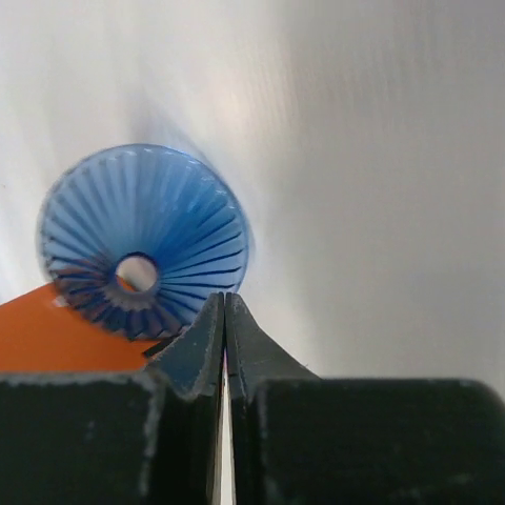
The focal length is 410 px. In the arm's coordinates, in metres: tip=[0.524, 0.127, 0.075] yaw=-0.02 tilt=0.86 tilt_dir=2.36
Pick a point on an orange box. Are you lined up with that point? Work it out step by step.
Orange box: at (31, 334)
Spot straight below the gripper: (303, 261)
Error right in the image ≈ -0.130 m
Error up in the image ≈ -0.054 m
Image right, in the arm's axes = (cos(yaw), sin(yaw)) = (cos(-0.02), sin(-0.02)) = (1.000, -0.020)
Image up, in the arm's axes = (-sin(yaw), cos(yaw)) = (0.020, 1.000)
Move = error right × image right + error up × image up = -0.130 × (1.000, -0.020) + (-0.054) × (0.020, 1.000) = (-0.131, -0.051) m
Goal = tip + move = (0.524, 0.127) + (-0.131, -0.051) = (0.393, 0.076) m
Distance to move = √((-0.131)² + (-0.051)²) = 0.141 m
Lined up (within 0.02 m)? 0.141 ≥ 0.02, so no
